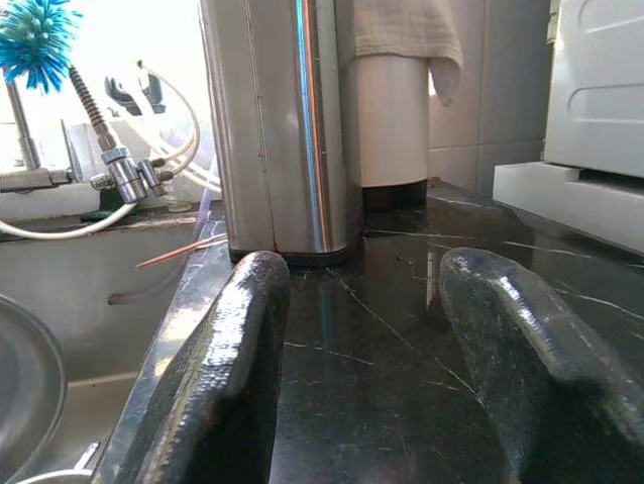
<question>Camera-to-surface at (207, 205) range? (Unit: inches) Digits only.</question>
<answer>20.7</answer>
<question>From the camera, how far is the surface at (186, 265)? (Unit: inches) Digits only.</question>
<answer>14.2</answer>
<question>What's the depth to the surface at (457, 415)? (Unit: inches) Digits only.</question>
<answer>6.7</answer>
